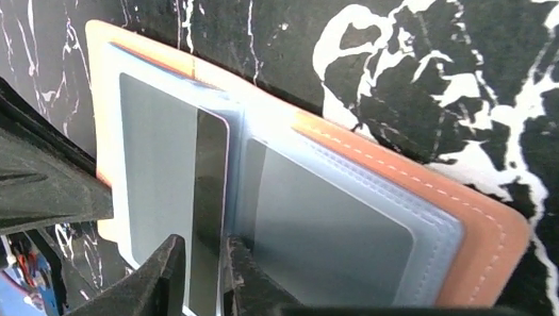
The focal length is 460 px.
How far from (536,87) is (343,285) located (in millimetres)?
61

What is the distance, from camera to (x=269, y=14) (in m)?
0.122

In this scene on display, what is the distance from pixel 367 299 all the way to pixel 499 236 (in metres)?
0.034

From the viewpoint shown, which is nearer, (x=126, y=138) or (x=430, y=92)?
(x=430, y=92)

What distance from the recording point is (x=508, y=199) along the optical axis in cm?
9.5

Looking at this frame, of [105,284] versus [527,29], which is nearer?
[527,29]

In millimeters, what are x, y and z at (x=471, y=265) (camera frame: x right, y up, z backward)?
(39, -22, -98)

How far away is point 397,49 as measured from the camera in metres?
0.102

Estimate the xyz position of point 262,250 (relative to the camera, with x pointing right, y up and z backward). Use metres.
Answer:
(-0.005, -0.028, -0.138)

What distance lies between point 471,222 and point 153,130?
0.338ft

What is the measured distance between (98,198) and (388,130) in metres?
0.134

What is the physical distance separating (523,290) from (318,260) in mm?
46

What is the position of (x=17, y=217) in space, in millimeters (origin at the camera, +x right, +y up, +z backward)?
(-117, -26, -193)

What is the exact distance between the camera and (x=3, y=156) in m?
0.181

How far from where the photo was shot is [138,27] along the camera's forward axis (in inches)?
6.51

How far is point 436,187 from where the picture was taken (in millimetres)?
101

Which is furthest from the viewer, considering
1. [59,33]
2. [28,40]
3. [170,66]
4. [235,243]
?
[28,40]

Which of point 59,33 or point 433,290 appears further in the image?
point 59,33

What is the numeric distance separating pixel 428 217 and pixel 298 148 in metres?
0.036

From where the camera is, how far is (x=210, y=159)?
5.49 inches

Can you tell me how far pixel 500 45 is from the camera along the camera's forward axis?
0.089m

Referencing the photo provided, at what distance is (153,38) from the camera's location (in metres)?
0.161

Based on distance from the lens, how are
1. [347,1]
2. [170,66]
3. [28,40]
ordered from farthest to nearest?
[28,40] > [170,66] > [347,1]
